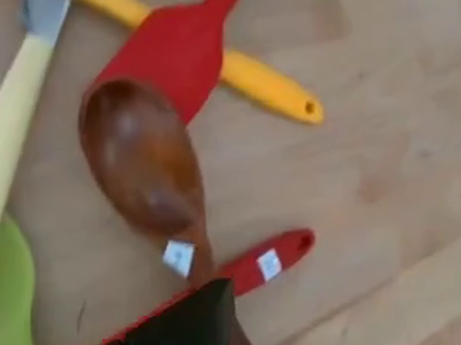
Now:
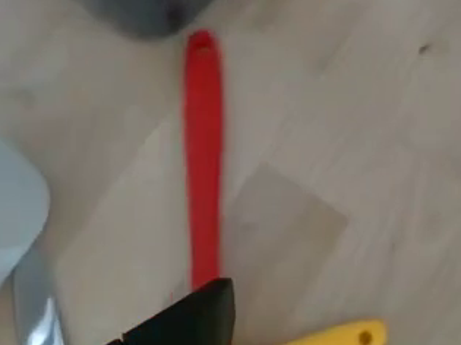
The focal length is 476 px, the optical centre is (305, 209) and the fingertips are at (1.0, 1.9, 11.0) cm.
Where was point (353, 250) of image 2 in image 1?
[335, 53]
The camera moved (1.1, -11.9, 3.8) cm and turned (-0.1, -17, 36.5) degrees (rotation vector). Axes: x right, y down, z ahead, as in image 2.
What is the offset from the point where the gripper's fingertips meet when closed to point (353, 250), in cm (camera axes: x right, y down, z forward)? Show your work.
In image 1: (335, 53)
Lens distortion: small
Without the rotation = (335, 53) rotated by (0.1, 17, -36.5) degrees = (368, 16)
Parallax in y = 16 - 250 = -234 px
Pixels from centre = 16 - 209 = -193 px
Depth = (focal length * move down - pixels from centre * move ahead) / parallax = (476 * (-11.9) - (-193) * 3.8) / (-234) = (-5664.4 - (-733.4)) / (-234) = -4931 / (-234) = 21.1 cm
Right of the camera = (x - centre x) * depth / focal length = (353 - 305) * 21.1 / 476 = 2.1 cm
Down from the camera = (y - centre y) * depth / focal length = (250 - 209) * 21.1 / 476 = 1.8 cm
From the fingertips = (right, down, depth) - fingertips = (2.1, 1.8, 21.1) - (1.0, 1.9, 11.0) = (1.1, -0.1, 10.1) cm
If I closed now, would that point be between the fingertips? no
